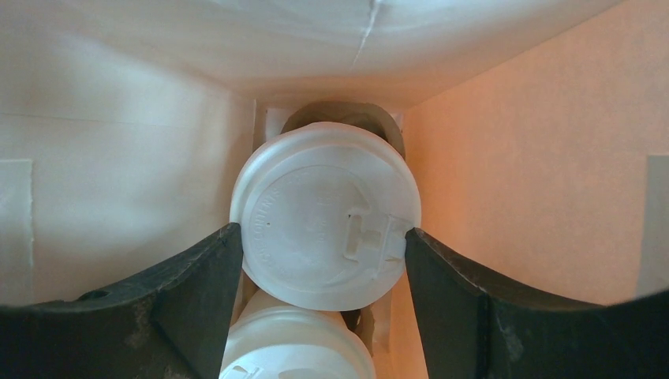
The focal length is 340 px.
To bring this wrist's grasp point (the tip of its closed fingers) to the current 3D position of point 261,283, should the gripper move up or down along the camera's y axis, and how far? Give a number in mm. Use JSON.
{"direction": "down", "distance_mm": 19}

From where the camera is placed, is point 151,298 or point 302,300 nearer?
point 151,298

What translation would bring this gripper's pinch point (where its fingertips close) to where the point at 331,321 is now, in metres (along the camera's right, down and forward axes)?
(0.004, 0.040, 0.006)

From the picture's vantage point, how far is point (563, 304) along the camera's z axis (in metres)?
0.067

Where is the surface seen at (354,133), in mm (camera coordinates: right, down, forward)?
(9, -23, 129)

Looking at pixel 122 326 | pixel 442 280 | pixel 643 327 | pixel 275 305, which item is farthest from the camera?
pixel 275 305

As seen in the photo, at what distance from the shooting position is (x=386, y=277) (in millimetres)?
145

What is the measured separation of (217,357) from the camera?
0.377 ft

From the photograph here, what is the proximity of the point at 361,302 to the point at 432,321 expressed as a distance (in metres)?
0.042

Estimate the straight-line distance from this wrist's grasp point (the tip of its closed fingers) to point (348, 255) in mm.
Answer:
15

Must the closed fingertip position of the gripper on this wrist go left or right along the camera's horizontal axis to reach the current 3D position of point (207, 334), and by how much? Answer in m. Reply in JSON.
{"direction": "left", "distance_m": 0.035}

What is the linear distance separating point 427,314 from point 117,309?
92 mm

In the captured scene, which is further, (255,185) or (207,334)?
(255,185)

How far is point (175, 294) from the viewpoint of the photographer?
0.084 m

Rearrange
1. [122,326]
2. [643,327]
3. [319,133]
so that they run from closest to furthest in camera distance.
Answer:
1. [643,327]
2. [122,326]
3. [319,133]

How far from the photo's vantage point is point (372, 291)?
0.479 feet

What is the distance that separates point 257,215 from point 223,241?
17 millimetres

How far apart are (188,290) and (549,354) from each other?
0.270ft

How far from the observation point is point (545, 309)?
57 mm

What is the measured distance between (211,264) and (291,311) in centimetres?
5.5

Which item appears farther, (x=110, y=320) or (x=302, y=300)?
(x=302, y=300)

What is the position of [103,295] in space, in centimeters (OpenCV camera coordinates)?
(-5.0, 2.3, 7.5)

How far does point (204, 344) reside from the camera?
0.103 meters

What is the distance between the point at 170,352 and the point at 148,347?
0.012 meters

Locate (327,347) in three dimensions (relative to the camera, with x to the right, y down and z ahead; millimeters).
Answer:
(-1, 66, 146)

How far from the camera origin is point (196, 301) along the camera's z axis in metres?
0.097

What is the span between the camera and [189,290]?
0.092 metres
